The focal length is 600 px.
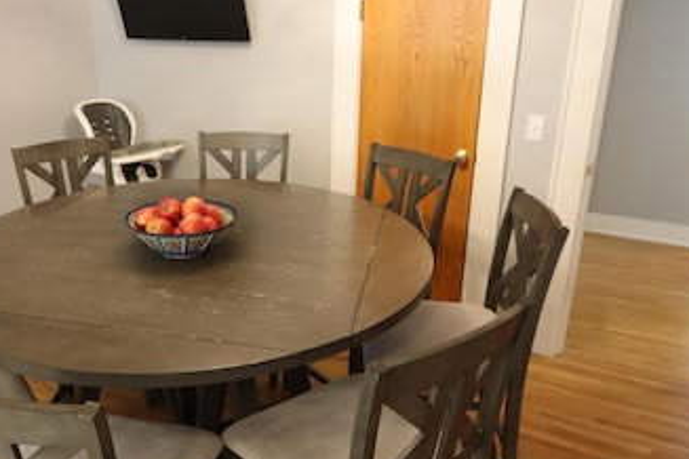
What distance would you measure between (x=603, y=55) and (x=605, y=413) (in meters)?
1.45

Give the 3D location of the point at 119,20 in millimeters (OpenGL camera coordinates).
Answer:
(-1418, 1307, -3601)

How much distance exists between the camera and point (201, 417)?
1.67 m

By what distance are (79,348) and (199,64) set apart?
2521 millimetres

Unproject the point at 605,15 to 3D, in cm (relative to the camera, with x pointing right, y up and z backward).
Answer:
(102, 85, -251)

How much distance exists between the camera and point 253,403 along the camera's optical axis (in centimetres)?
165

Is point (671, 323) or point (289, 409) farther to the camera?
point (671, 323)

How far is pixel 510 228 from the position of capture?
2059 mm

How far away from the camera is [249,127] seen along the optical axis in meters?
3.41

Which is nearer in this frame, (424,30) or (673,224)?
(424,30)

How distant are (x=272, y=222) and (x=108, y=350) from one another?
0.92 meters

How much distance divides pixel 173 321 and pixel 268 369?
0.96ft

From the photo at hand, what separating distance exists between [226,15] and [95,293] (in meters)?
2.14

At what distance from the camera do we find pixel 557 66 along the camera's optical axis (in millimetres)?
2644

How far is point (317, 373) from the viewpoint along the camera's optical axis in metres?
2.57

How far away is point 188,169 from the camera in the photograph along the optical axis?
367 cm

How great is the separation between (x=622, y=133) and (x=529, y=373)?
8.25ft

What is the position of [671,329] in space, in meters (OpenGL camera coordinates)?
(1.67, -0.52, -3.33)

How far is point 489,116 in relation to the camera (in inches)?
111

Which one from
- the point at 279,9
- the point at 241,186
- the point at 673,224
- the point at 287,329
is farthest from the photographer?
the point at 673,224

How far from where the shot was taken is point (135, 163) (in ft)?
10.7

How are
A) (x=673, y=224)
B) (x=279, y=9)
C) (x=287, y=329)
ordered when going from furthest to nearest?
(x=673, y=224), (x=279, y=9), (x=287, y=329)

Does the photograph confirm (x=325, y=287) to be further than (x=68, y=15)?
No
